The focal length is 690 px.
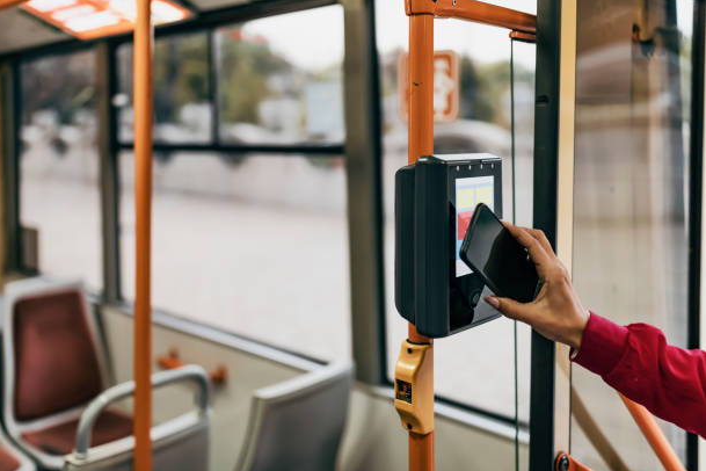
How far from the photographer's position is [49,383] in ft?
10.3

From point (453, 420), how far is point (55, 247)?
4.59 meters

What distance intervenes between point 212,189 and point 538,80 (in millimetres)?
12706

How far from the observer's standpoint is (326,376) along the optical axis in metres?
2.37

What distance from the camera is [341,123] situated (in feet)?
9.45

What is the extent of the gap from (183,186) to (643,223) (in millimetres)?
8841

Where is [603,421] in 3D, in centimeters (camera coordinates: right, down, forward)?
(48, 36, 134)

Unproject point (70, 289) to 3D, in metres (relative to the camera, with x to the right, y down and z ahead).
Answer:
(-1.35, 0.26, 3.30)

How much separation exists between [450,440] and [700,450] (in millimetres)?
851

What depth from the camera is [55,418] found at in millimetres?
3139

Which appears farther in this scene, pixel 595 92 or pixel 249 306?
pixel 249 306

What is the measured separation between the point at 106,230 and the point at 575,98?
3380 mm

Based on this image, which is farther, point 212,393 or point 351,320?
point 212,393

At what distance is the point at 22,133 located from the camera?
15.1ft

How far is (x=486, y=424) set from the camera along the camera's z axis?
173cm

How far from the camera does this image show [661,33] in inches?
55.9

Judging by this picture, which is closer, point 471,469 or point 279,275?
point 471,469

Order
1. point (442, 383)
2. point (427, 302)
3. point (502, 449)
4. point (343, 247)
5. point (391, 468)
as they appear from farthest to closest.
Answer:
point (343, 247)
point (391, 468)
point (502, 449)
point (442, 383)
point (427, 302)

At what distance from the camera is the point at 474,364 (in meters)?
1.32

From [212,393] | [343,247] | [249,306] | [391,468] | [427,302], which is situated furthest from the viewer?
[343,247]

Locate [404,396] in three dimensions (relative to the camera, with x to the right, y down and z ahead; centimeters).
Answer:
(8, 24, 102)

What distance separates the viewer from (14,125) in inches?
176

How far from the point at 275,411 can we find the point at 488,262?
143 centimetres
